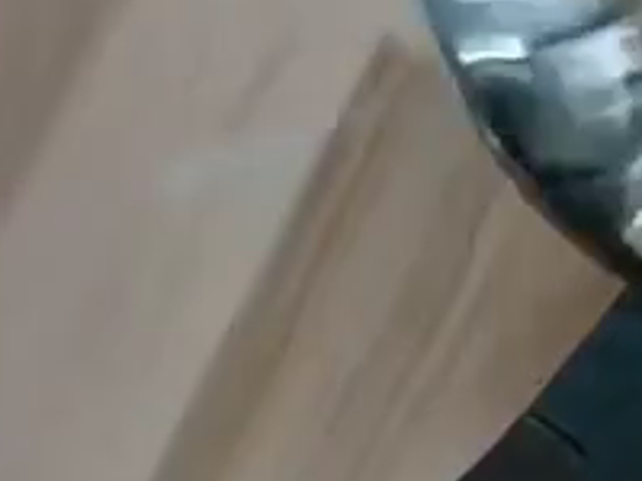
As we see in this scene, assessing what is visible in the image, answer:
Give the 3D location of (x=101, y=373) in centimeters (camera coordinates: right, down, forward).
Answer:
(-2.5, 1.6, 13.9)

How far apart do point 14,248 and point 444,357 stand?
0.054 meters

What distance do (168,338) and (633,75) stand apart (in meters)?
0.066

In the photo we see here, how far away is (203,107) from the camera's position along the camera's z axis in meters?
0.132

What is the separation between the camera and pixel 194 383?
0.447 feet

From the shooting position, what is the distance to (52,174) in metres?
0.138

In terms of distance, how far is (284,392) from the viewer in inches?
5.25

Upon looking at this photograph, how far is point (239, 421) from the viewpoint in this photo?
135 millimetres

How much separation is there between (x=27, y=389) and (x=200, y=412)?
0.070 feet

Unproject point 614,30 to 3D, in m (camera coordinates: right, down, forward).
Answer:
(0.030, -0.022, 0.105)

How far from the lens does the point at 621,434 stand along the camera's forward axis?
0.069 metres

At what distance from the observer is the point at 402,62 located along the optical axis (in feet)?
0.412

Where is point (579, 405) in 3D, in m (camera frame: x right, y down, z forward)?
(0.018, 0.012, 0.074)

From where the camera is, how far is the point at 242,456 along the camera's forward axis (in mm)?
136

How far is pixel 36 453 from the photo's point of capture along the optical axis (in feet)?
0.467

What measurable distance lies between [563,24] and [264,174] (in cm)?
4.3
